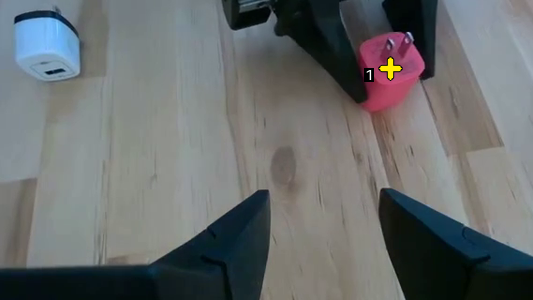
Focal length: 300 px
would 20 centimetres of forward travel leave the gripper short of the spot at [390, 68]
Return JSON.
{"answer": false}
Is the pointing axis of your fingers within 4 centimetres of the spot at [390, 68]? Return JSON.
{"answer": false}
